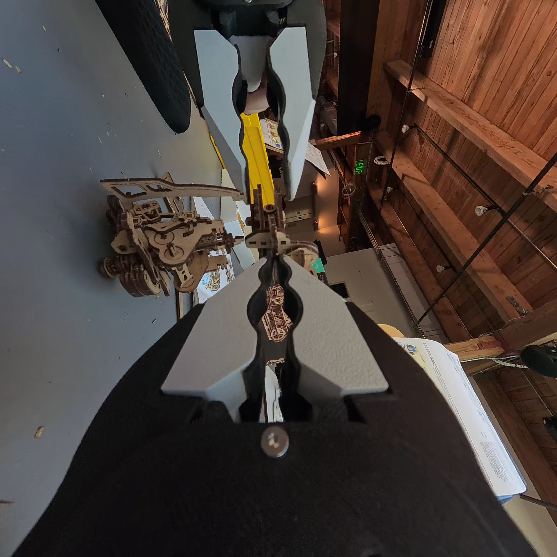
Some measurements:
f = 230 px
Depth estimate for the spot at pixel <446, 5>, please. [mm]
2973 mm.

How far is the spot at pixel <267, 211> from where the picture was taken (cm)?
15.4 cm.

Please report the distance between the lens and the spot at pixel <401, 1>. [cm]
352.4 cm.

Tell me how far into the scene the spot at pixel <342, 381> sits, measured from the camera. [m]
0.066 m.

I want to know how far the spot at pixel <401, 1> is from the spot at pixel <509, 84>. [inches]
96.9 in.

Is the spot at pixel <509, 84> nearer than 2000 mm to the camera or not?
No.

